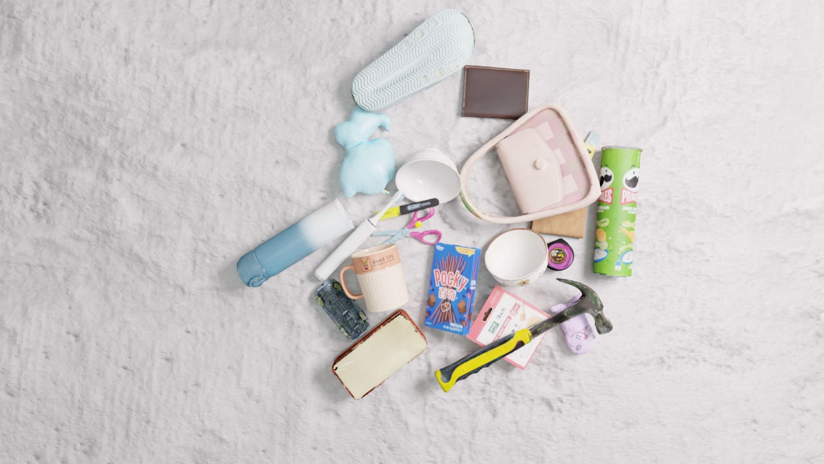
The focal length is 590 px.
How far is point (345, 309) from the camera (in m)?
1.068
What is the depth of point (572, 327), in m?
1.077
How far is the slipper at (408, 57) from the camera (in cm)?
105.5
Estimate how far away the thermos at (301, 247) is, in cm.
106.5
